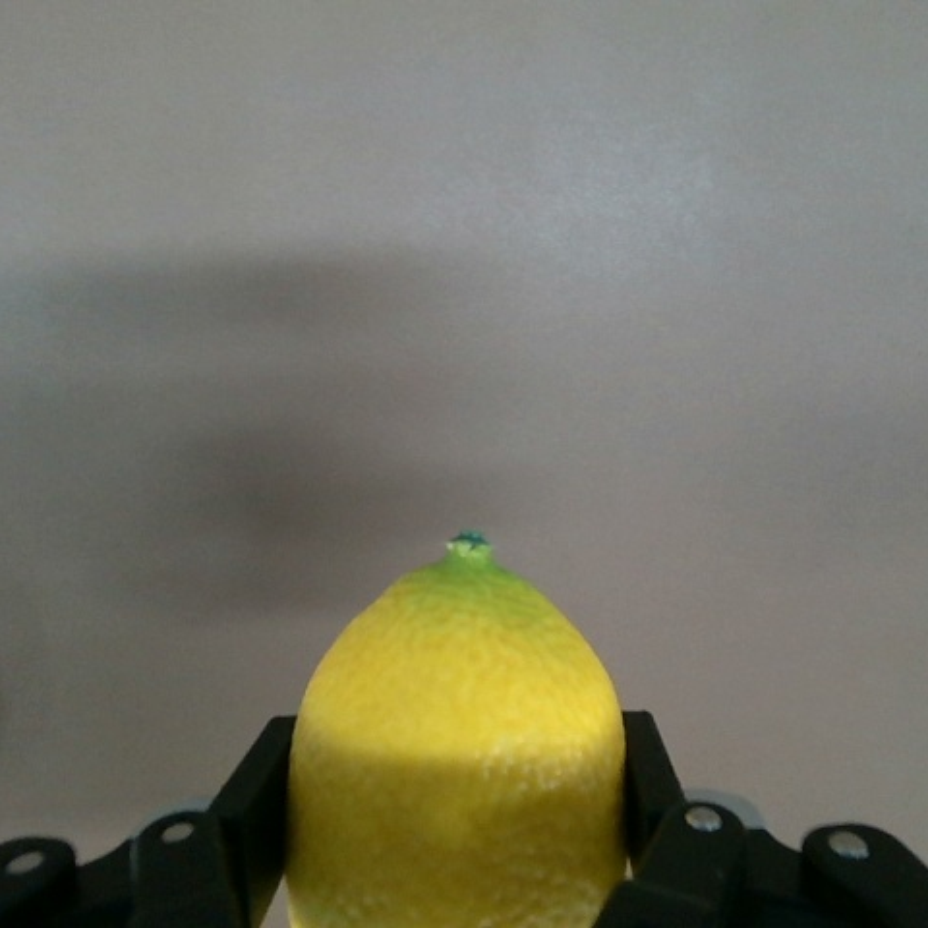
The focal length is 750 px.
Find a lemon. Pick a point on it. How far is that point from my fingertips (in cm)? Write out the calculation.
Where the fingertips would meet: at (462, 739), depth: about 16.4 cm
Lemon: at (457, 772), depth: about 10.5 cm
Ahead = object depth - fingertip depth = 10.5 - 16.4 = -5.9 cm
Right of the fingertips: about 0.3 cm
Down from the fingertips: about -1.7 cm
Total distance = sqrt(ahead^2 + right^2 + down^2) = sqrt((-5.9)^2 + 0.3^2 + (-1.7)^2) = 6.1 cm
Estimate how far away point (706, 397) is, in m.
0.36
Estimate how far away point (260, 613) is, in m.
0.37
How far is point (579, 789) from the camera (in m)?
0.11
